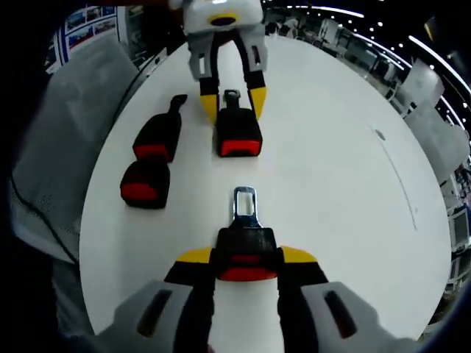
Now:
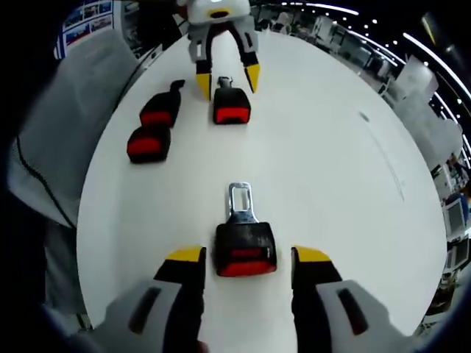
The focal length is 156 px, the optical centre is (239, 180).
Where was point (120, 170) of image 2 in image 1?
[117, 209]
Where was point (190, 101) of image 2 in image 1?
[193, 125]
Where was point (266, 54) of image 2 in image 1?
[276, 62]
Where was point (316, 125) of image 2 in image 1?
[333, 152]
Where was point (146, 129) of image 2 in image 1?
[141, 167]
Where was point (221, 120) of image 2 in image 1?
[226, 153]
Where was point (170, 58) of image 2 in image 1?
[171, 68]
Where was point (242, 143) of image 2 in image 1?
[252, 184]
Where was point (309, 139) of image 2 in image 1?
[326, 172]
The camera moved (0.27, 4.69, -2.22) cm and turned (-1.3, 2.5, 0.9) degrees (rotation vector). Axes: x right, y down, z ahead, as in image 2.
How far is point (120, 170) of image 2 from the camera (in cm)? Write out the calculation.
In image 1: (117, 209)
Lens distortion: too large to triangulate
Depth by eye ≈ 15.6 cm
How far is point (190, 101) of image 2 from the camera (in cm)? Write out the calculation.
In image 1: (193, 125)
Lens distortion: too large to triangulate
Depth by eye ≈ 22.9 cm
